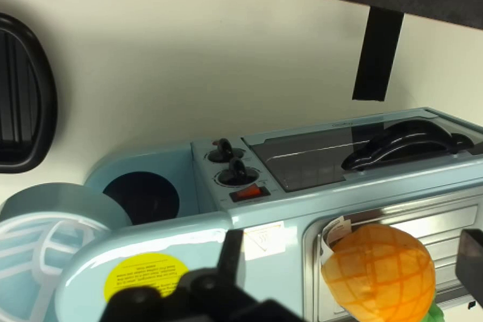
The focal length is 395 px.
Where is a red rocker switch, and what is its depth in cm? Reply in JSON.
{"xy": [249, 192], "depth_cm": 32.9}
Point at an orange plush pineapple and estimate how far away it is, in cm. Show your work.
Position in the image: (382, 277)
Edges: (320, 269), (435, 283)
Span in pixels = √((435 − 320)² + (283 − 269)²) = 116 px
Actual span ≈ 9.3 cm
Depth = focal length × actual span / span in pixels = 395 × 9.3 / 116 = 31.7 cm
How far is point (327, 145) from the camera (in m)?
0.43
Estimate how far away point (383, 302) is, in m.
0.30
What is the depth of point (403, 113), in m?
0.52
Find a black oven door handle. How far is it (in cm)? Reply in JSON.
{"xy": [406, 139], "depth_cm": 36.7}
